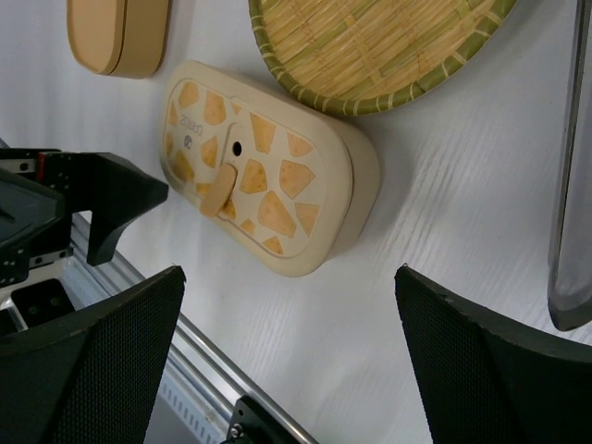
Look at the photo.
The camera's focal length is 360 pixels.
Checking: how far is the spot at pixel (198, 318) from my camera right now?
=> 39.0 centimeters
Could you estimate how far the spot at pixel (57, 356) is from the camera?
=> 7.1 centimeters
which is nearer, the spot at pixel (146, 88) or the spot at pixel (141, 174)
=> the spot at pixel (141, 174)
